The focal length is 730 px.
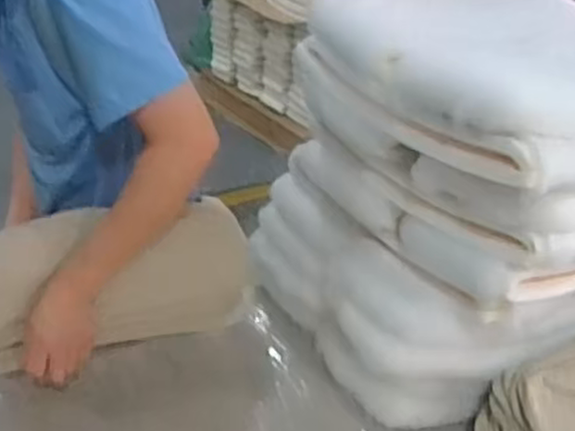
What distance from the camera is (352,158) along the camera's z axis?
3.510 feet

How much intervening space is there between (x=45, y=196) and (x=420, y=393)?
639 millimetres

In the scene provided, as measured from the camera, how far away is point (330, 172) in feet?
3.620

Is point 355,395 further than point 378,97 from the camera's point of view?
Yes

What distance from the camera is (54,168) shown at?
3.582ft

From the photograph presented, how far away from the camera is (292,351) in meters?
1.191

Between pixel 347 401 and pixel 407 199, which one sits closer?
pixel 407 199

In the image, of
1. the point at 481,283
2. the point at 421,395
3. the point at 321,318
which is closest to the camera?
the point at 481,283

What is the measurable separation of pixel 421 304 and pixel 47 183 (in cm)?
58.9

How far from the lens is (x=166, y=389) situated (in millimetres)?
1089

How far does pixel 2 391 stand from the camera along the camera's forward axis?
3.430ft

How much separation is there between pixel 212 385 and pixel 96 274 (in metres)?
0.258

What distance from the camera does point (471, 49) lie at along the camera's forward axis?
0.993 m

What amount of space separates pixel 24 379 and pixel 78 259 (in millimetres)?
223

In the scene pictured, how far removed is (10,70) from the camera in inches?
40.82

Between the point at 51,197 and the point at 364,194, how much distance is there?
0.478m

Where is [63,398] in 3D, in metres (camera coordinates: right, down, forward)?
(-0.319, 0.260, 1.028)

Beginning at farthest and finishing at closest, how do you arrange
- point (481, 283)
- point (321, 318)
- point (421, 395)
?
point (321, 318) > point (421, 395) > point (481, 283)

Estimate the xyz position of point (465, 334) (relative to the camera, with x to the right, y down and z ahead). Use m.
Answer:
(0.233, 0.155, 0.947)

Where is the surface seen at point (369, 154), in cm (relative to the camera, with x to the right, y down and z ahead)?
(11.2, -8.3, 99.9)

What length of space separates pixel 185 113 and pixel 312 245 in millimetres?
309

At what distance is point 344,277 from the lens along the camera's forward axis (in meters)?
1.018

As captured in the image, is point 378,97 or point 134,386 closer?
point 378,97
